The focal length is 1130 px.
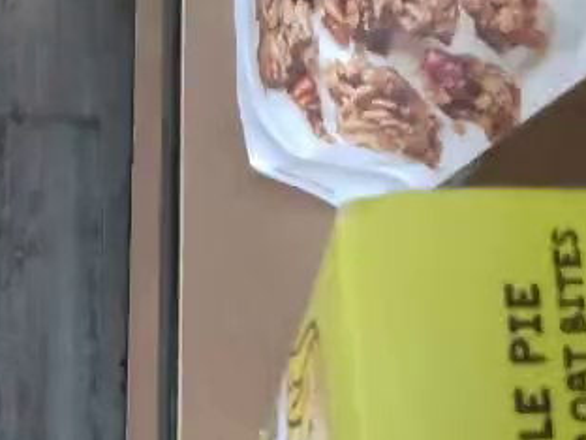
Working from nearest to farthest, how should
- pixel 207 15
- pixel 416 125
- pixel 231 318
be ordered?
1. pixel 416 125
2. pixel 231 318
3. pixel 207 15

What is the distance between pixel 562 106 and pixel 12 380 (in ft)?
2.437

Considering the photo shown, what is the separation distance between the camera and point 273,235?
0.949ft

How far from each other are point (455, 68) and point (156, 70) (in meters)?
0.809

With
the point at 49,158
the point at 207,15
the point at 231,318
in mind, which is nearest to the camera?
the point at 231,318

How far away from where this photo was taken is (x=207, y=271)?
11.16 inches

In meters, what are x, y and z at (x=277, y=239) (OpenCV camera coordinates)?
(-0.004, 0.005, 0.289)

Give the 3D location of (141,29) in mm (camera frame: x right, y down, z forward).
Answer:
(-135, -169, 1025)

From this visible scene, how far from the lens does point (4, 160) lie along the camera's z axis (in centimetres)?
103.6

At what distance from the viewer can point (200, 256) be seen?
0.284 meters

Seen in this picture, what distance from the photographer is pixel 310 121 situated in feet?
0.859

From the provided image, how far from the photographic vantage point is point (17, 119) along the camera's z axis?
1.053m

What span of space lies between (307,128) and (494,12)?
2.80 inches

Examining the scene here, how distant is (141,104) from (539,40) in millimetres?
823

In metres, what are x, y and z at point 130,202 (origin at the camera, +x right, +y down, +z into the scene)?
(-0.150, -0.017, 1.041)

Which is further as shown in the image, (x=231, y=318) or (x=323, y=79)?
(x=231, y=318)

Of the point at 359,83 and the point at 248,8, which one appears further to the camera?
the point at 248,8

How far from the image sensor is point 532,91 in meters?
0.208

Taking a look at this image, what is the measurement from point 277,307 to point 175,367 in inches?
1.16

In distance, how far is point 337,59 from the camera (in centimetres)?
24.3

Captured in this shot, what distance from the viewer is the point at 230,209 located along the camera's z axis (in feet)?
0.953

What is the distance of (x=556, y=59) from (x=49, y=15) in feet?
3.136
